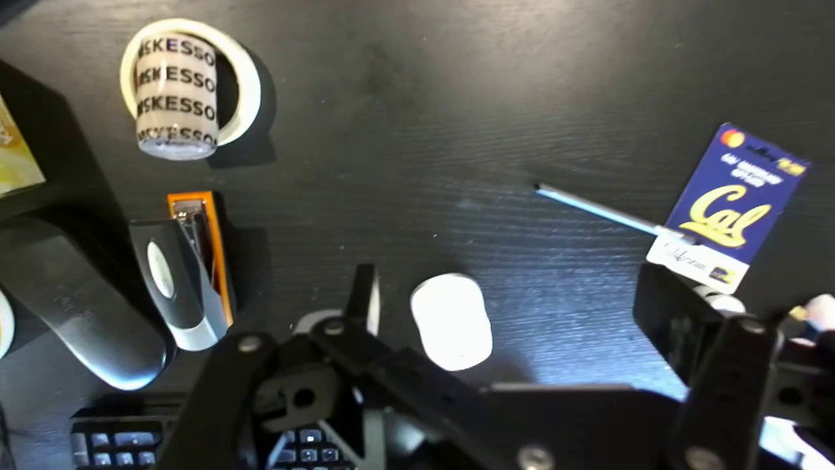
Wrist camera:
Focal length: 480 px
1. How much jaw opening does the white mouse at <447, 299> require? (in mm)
~61 millimeters
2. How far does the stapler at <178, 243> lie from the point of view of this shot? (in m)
~0.332 meters
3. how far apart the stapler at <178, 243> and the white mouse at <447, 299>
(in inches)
~8.4 inches
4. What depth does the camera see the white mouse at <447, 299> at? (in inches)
~16.3 inches
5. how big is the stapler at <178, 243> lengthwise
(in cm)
~12.6 centimeters
